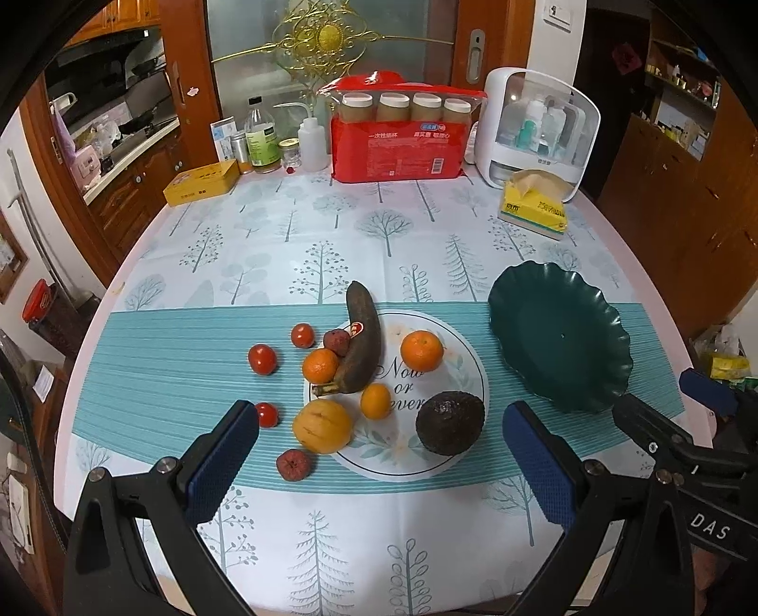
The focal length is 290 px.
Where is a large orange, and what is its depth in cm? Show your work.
Pixel: (422, 349)
Opposite edges: (400, 346), (442, 355)
Size in the image = sqrt((442 - 400)**2 + (355 - 346)**2) = 43 px
Physical size ~ 4.5 cm
Depth = focal length * physical size / size in the image = 290 * 4.5 / 43 = 30.3 cm
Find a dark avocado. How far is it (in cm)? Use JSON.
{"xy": [451, 420], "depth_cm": 23.3}
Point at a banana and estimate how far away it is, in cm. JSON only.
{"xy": [359, 364], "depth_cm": 28.4}
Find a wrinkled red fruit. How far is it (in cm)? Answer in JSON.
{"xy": [293, 465], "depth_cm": 23.1}
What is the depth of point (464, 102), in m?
0.435
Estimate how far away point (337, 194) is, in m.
0.527
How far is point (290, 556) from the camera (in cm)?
19.8
